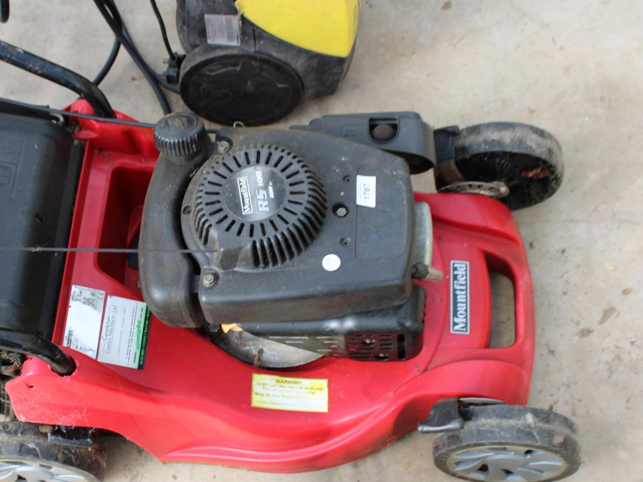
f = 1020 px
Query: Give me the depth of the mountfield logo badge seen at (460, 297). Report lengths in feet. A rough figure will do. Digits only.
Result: 4
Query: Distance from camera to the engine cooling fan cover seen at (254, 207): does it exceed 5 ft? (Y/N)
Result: N
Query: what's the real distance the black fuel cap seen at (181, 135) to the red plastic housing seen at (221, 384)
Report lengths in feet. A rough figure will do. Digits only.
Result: 1
